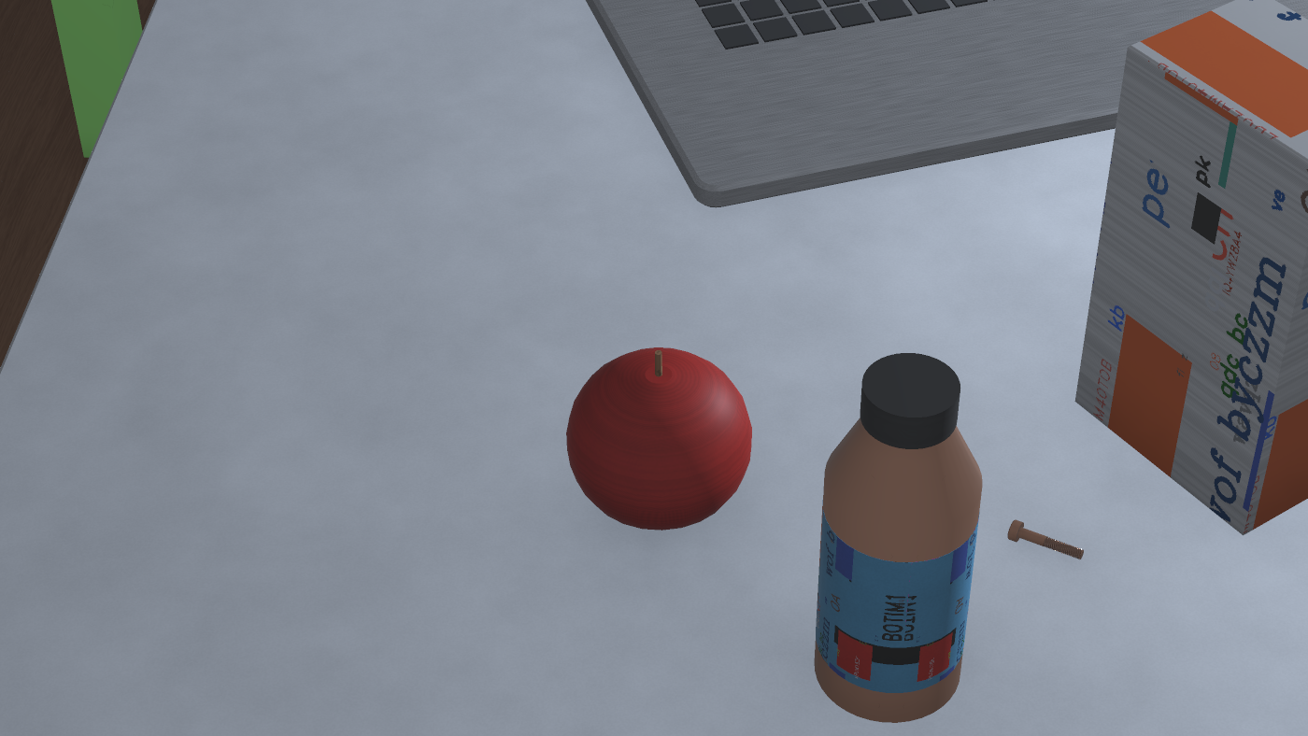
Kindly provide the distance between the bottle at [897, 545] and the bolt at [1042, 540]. About 5.0 inches
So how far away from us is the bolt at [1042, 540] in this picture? About 32.6 inches
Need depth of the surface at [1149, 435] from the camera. About 33.8 inches
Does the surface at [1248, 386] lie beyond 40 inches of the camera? No
